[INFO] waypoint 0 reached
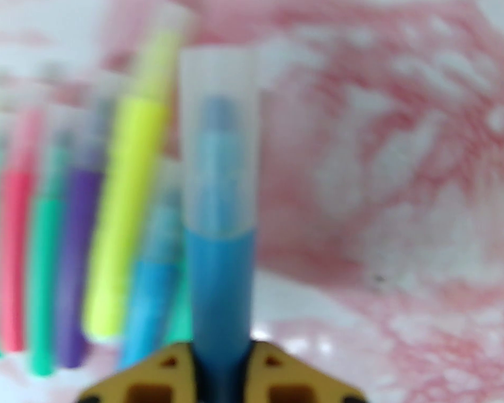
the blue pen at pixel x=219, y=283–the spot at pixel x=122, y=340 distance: 81 mm
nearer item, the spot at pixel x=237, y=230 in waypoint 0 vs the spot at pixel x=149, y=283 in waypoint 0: The spot at pixel x=237, y=230 in waypoint 0
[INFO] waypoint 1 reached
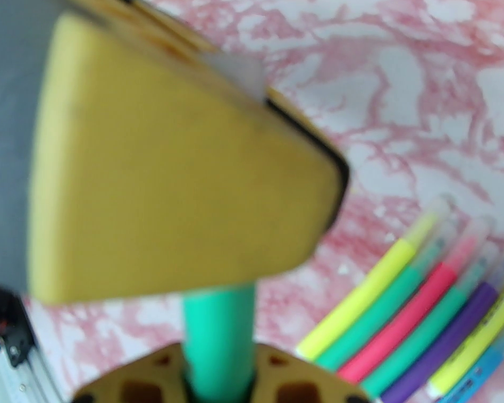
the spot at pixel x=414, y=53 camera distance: 249 mm
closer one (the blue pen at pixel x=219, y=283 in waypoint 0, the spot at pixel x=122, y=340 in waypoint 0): The blue pen at pixel x=219, y=283 in waypoint 0
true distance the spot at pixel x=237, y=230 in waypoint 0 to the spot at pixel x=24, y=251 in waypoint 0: 107 mm
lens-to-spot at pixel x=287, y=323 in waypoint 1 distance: 228 mm
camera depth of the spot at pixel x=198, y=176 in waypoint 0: 65 mm
